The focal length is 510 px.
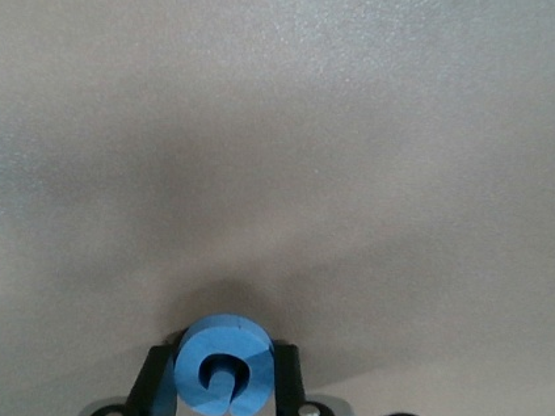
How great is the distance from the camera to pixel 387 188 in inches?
5.99

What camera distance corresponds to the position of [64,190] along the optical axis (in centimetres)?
14.6

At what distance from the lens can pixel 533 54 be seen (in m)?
0.14

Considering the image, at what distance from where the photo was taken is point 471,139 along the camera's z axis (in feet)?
0.49

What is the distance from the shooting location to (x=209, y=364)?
0.15 metres

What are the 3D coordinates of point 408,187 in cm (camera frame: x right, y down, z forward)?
(3.9, -0.6, 15.2)

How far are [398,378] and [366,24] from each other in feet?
0.36

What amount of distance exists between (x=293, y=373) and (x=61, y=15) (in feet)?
0.38

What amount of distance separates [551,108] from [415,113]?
4.0 centimetres

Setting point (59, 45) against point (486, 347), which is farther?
point (486, 347)

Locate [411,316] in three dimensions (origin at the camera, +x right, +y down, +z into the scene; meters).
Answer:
(0.042, 0.034, 0.163)

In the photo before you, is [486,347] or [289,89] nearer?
[289,89]

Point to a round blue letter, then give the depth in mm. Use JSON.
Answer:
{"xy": [223, 366], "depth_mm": 151}

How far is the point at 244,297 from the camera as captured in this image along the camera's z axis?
15.8 cm

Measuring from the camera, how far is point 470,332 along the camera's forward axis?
0.17 meters

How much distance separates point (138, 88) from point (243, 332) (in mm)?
75

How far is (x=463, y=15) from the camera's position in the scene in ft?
0.47
